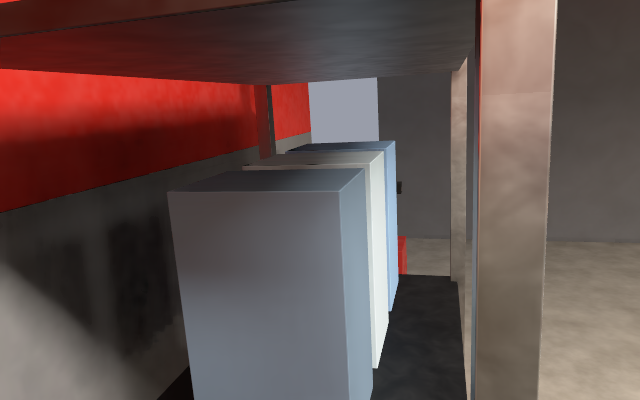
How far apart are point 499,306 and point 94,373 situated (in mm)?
782

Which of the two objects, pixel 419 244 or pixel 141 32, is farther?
pixel 419 244

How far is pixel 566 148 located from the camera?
196.43 inches

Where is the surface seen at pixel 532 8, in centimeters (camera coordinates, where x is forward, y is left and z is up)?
(24.4, -11.6, 10.5)

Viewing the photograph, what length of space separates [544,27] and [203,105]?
3.421ft

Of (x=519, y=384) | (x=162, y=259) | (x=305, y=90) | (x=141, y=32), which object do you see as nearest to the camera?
(x=519, y=384)

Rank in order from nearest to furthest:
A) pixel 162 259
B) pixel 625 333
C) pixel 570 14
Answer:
pixel 162 259 → pixel 625 333 → pixel 570 14

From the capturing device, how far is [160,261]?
1001 millimetres

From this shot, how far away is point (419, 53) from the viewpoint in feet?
2.132

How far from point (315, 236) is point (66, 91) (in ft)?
1.749

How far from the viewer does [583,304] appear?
3.660 meters

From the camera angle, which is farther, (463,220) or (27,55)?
(463,220)

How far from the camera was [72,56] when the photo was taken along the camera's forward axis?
18.32 inches

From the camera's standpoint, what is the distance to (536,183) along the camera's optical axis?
0.263 m

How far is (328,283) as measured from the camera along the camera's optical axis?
52.2 cm

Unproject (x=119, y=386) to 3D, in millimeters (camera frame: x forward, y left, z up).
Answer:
(874, 392, -364)

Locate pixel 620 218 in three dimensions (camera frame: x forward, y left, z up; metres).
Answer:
(5.001, -3.360, -0.207)

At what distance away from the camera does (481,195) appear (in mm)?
273

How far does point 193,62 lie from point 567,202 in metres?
5.423

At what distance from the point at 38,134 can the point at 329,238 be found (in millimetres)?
511

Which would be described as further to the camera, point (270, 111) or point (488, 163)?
point (270, 111)

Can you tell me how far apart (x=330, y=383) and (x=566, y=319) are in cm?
351.4

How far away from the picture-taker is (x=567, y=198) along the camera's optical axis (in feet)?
16.726
